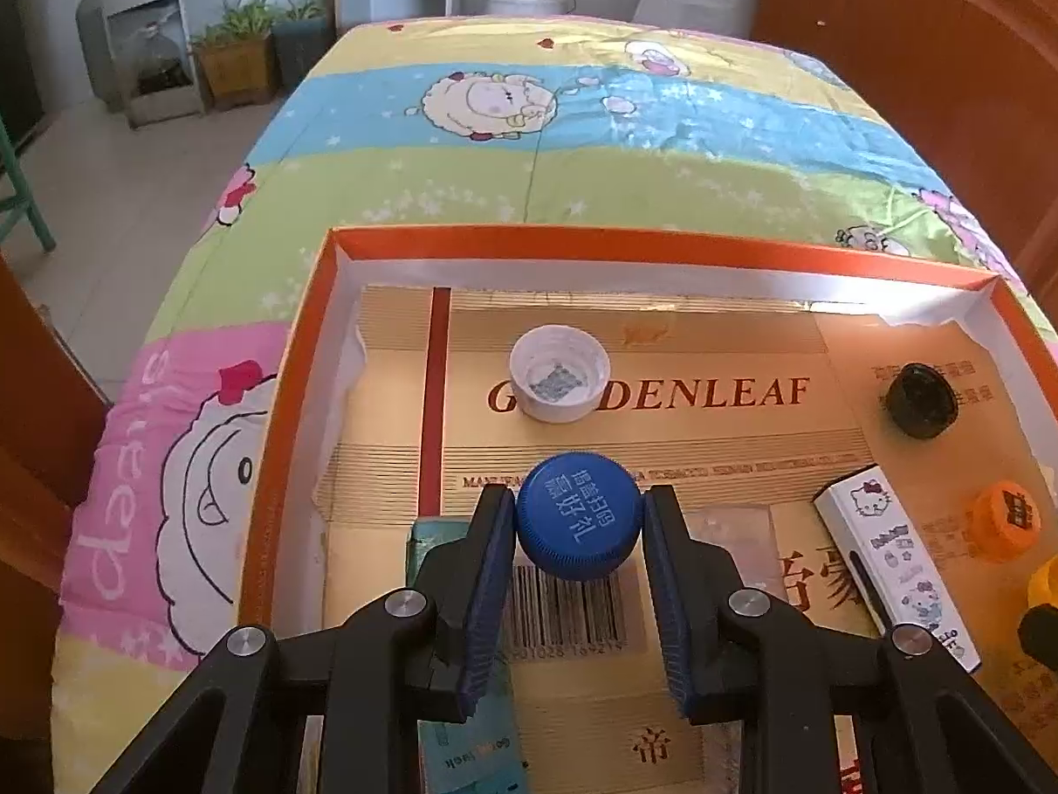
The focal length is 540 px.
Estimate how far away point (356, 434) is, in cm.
15.3
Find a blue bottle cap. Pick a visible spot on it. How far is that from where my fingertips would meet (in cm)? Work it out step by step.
Where the fingertips would meet: pixel (582, 500), depth ≈ 13.1 cm
Blue bottle cap: pixel (577, 515), depth ≈ 11.8 cm
Forward = object depth - fingertip depth = 11.8 - 13.1 = -1.3 cm
Right of the fingertips ≈ -0.1 cm
Down from the fingertips ≈ 0.0 cm
Total distance = √(forward² + right² + down²) = √((-1.3)² + (-0.1)² + 0.0²) = 1.3 cm
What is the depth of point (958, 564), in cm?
14.5
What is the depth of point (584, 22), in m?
0.436
